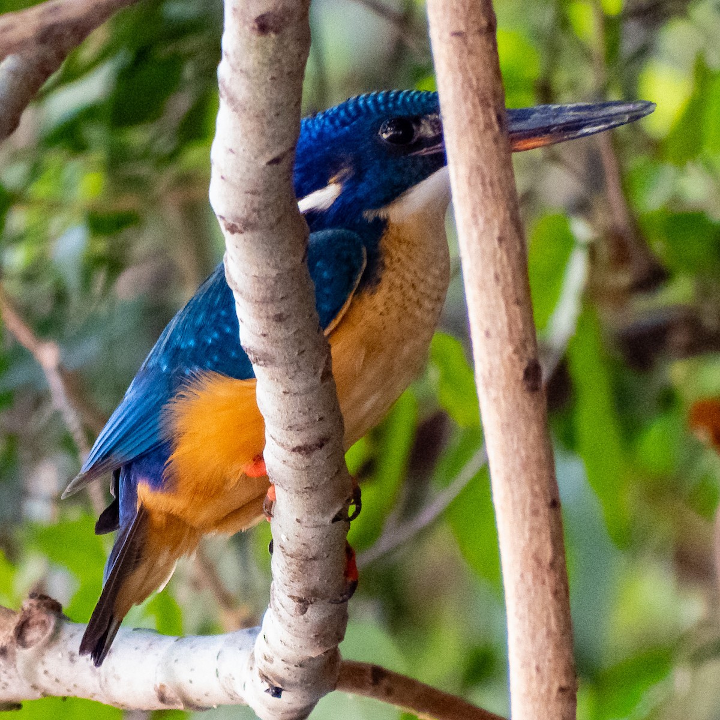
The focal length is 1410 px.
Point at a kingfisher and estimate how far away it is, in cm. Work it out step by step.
Location: (357, 311)
Edge pixels: (80, 652), (525, 108)
Size in the image = √((525 - 80)² + (652 - 108)²) = 703 px
Physical size ≈ 14.2 cm
Depth = focal length × physical size / size in the image = 1410 × 14.2 / 703 = 28.5 cm
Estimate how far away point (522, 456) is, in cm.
20.7
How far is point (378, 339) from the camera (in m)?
0.27
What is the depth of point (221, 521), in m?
0.31
